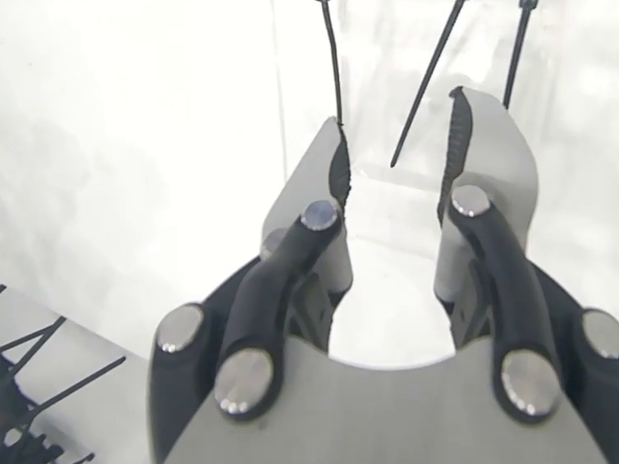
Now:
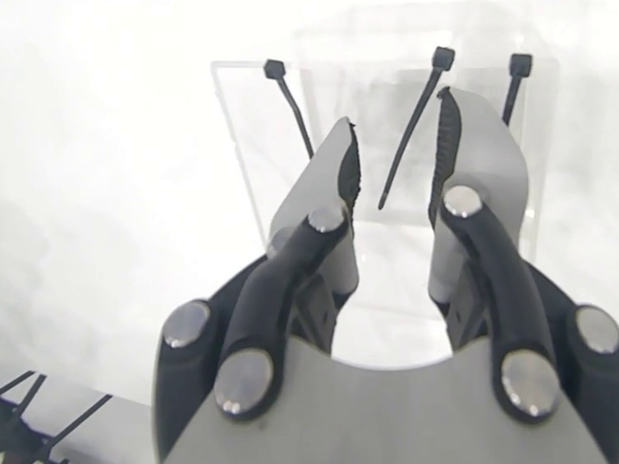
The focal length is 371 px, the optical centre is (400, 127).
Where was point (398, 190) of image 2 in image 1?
[410, 151]
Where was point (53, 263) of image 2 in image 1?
[90, 194]
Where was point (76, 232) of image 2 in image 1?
[117, 165]
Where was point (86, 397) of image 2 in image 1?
[76, 372]
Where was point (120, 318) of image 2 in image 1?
[136, 258]
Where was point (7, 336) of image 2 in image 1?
[31, 266]
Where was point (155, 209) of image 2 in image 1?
[190, 149]
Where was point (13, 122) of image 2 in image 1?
[88, 54]
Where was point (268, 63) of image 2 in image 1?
out of view
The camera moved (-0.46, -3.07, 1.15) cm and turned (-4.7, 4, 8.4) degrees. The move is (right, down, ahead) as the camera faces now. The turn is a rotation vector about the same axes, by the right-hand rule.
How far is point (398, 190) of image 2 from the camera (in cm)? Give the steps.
In image 1: (410, 151)
Lens distortion: small
Corrected for the turn = (410, 151) rotated by (4.7, -4, -8.4) degrees = (385, 121)
Parallax in y = 121 - 190 = -69 px
Pixels from centre = 121 - 127 = -6 px
Depth = (focal length * move down - pixels from centre * move ahead) / parallax = (371 * (-3.07) - (-6) * 1.15) / (-69) = (-1138.97 - (-6.9)) / (-69) = -1132.07 / (-69) = 16.4 cm
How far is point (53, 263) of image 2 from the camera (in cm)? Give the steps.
In image 1: (90, 194)
Lens distortion: too large to triangulate
Estimated depth ≈ 25.7 cm
